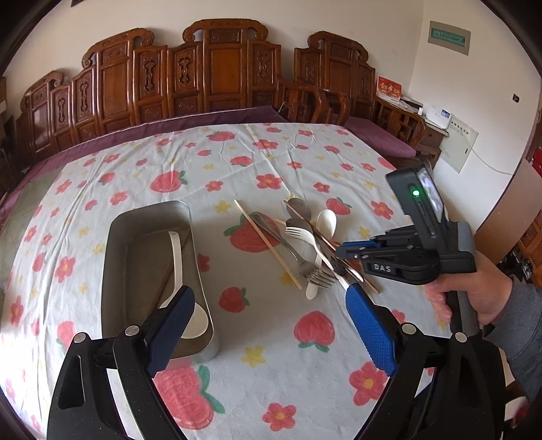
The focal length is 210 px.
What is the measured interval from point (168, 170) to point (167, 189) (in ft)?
0.238

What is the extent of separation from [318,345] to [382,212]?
30.1cm

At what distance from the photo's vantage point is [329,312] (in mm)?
240

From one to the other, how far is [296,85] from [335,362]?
111.8 centimetres

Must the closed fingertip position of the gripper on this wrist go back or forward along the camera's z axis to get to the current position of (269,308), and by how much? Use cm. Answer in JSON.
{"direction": "forward", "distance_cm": 10.8}

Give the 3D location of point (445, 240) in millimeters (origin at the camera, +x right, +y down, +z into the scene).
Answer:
(150, 8, 132)

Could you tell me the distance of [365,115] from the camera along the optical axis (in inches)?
52.92

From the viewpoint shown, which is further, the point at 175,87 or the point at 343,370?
the point at 175,87

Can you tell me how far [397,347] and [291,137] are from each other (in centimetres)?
61.9

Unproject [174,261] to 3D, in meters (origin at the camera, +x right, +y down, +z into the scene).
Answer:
(-0.125, 0.040, 0.249)

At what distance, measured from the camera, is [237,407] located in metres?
0.155

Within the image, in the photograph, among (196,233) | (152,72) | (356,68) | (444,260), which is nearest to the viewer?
(444,260)

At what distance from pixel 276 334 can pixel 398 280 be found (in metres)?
0.144

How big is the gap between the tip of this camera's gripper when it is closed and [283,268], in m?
0.151

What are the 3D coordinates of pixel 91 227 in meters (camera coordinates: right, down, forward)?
(-0.337, -0.005, 0.285)

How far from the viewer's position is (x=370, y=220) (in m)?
0.366

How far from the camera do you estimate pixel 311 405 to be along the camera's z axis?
160mm

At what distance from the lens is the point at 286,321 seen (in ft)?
0.753

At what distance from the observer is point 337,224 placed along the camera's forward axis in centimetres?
34.9

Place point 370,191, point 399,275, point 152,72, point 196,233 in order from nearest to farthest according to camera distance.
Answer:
point 399,275 → point 196,233 → point 370,191 → point 152,72

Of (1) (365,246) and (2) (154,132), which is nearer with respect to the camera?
(1) (365,246)

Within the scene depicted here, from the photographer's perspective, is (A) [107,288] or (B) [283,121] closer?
(A) [107,288]

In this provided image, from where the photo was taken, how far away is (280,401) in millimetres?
163

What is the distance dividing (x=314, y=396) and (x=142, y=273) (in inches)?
10.43

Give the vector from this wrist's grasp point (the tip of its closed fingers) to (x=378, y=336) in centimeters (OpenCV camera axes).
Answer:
(4.7, 1.2, -5.7)

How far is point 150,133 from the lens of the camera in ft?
2.767

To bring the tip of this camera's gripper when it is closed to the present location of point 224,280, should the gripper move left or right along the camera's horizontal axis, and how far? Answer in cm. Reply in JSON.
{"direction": "left", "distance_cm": 5.9}
